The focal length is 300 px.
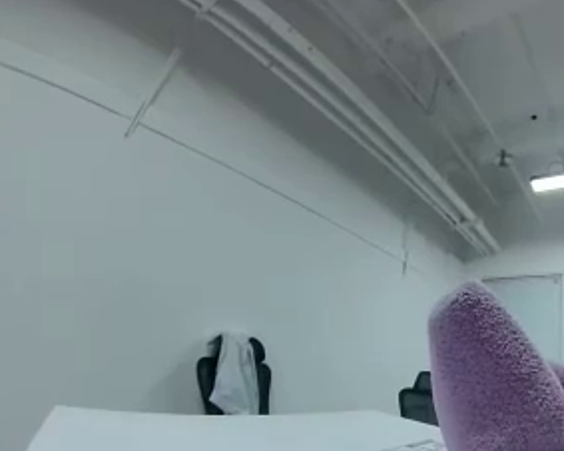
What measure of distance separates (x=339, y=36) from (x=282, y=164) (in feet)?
3.627

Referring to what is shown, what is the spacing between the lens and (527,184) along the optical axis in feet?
8.710

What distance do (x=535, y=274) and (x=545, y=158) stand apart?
1.421 metres

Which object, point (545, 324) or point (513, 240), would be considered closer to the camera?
point (545, 324)

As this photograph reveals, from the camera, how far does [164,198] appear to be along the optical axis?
1867 mm

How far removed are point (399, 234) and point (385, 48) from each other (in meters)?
1.726

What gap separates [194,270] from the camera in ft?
6.060

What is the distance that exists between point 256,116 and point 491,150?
243.0cm

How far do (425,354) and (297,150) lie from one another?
2363 millimetres

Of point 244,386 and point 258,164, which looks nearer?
point 244,386

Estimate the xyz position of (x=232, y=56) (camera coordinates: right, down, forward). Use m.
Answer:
(-0.419, -1.203, 2.318)

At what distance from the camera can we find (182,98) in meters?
2.058

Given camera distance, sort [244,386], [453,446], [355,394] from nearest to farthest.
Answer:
[453,446] < [244,386] < [355,394]

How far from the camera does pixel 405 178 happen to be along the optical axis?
261.7cm

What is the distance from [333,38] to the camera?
2.360 meters

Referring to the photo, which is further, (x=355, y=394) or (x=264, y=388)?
(x=355, y=394)

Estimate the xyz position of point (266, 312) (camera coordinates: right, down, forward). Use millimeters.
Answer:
(-121, 547, 1999)

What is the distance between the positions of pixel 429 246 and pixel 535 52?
2.283m

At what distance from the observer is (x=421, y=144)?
9.656 ft

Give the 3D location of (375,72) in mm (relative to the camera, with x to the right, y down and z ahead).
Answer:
(685, -1329, 2525)

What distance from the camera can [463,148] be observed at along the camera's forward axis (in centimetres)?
294.9

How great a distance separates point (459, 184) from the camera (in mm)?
3269

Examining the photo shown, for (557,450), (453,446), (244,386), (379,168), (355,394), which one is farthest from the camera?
(379,168)
